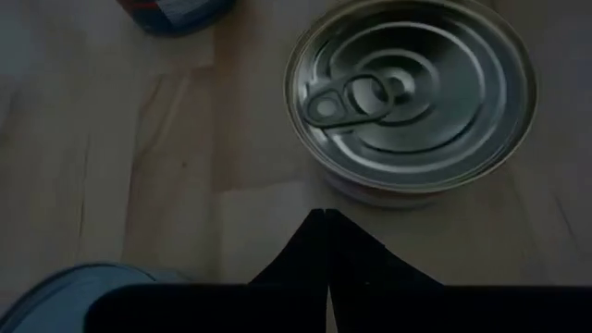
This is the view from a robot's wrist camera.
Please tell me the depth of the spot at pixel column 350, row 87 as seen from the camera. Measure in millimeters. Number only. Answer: 111
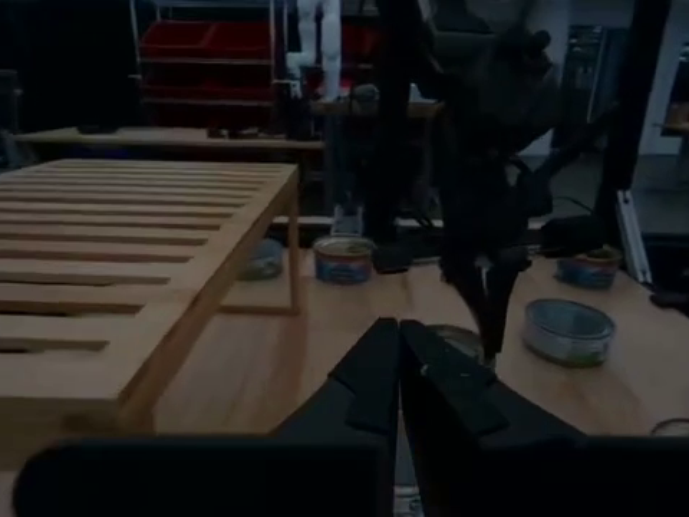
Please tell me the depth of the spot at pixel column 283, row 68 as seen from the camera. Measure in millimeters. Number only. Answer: 3064
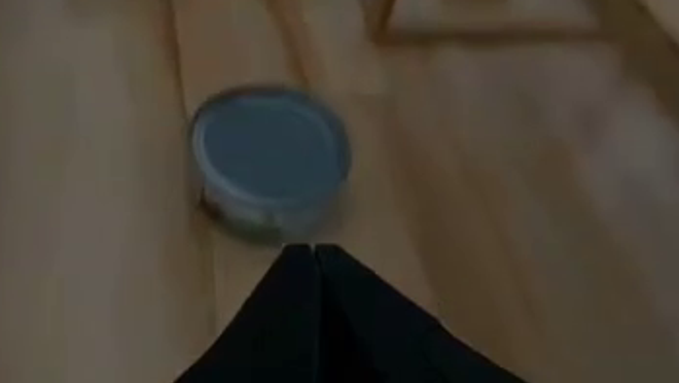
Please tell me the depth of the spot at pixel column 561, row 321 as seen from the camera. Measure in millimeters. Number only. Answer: 337
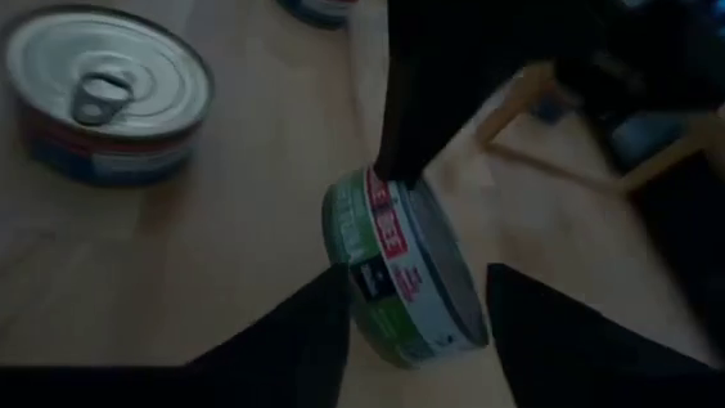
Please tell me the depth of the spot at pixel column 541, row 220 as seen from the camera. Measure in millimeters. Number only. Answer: 384
